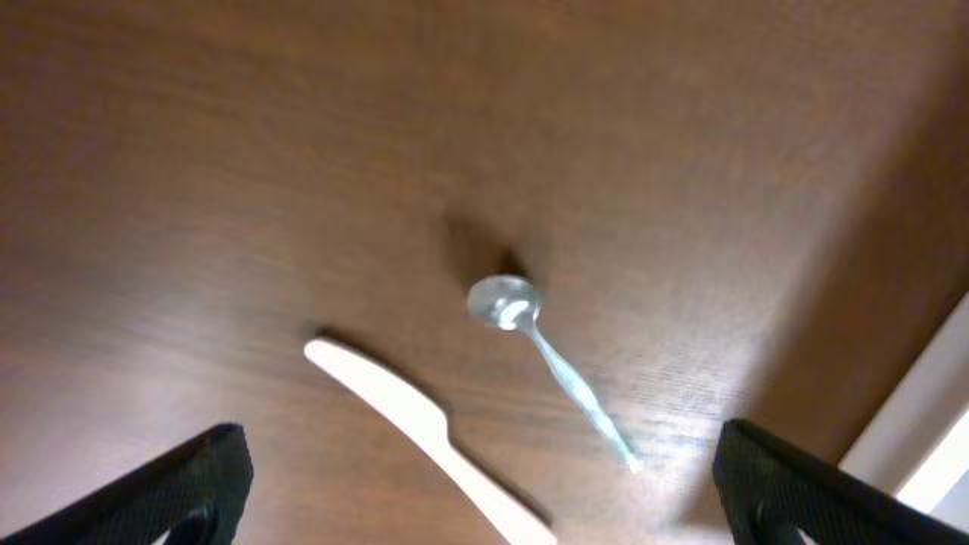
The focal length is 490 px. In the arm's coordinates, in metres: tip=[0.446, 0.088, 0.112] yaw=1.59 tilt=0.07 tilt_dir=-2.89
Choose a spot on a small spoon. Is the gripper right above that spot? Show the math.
Small spoon: pixel (503, 295)
Going straight down, the gripper lands at: (490, 249)
Gap right in the image ~ 0.006 m
Gap up in the image ~ -0.021 m
Image right, in the arm's axes = (cos(yaw), sin(yaw)) = (cos(1.59), sin(1.59)) = (-0.019, 1.000)
Image up, in the arm's axes = (-sin(yaw), cos(yaw)) = (-1.000, -0.019)
Move = gap right * image right + gap up * image up = 0.006 * (-0.019, 1.000) + (-0.021) * (-1.000, -0.019) = (0.021, 0.006) m
Goal = tip + move = (0.446, 0.088) + (0.021, 0.006) = (0.467, 0.094) m
Distance to move = sqrt(0.021**2 + 0.006**2) = 0.022 m
Lined up (within 0.02 m)? 0.022 >= 0.02, so no
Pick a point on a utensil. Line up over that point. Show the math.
Utensil: pixel (379, 386)
Going straight down, the gripper lands at: (490, 249)
Gap right in the image ~ -0.051 m
Gap up in the image ~ -0.070 m
Image right, in the arm's axes = (cos(yaw), sin(yaw)) = (cos(1.59), sin(1.59)) = (-0.019, 1.000)
Image up, in the arm's axes = (-sin(yaw), cos(yaw)) = (-1.000, -0.019)
Move = gap right * image right + gap up * image up = -0.051 * (-0.019, 1.000) + (-0.070) * (-1.000, -0.019) = (0.071, -0.050) m
Goal = tip + move = (0.446, 0.088) + (0.071, -0.050) = (0.517, 0.038) m
Distance to move = sqrt(0.071**2 + (-0.050)**2) = 0.087 m
Lined up before moving (within 0.02 m)? 0.087 >= 0.02, so no
